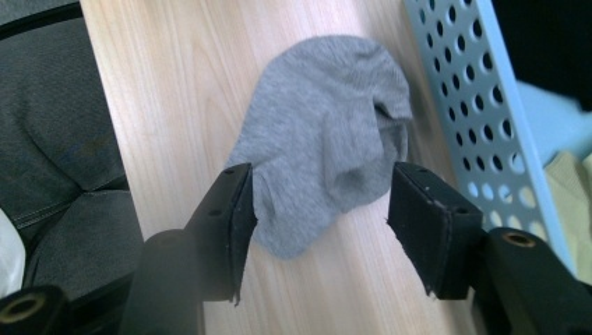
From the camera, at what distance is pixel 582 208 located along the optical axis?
18.2 centimetres

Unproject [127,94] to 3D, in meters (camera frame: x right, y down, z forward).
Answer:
(-0.116, -0.051, 0.210)

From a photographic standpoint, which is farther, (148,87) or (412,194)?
(148,87)

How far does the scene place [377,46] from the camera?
19.1cm

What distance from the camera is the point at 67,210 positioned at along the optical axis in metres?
0.324

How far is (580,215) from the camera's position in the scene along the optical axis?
0.182 meters

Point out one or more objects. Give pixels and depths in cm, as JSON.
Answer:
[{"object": "grey sock", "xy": [328, 150], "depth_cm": 19.4}]

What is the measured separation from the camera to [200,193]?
0.206 metres

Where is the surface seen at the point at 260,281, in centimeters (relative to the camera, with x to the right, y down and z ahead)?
(-2.3, 7.6, 20.3)

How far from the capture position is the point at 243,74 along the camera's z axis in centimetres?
20.6

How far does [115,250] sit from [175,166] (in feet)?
0.532

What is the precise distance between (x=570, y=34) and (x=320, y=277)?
21.6 cm

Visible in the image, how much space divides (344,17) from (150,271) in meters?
0.197

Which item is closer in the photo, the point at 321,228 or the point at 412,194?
the point at 412,194

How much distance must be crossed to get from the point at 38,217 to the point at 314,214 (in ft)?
0.955

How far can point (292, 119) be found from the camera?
202 mm

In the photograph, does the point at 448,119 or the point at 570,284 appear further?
the point at 448,119

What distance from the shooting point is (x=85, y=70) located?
0.298 m
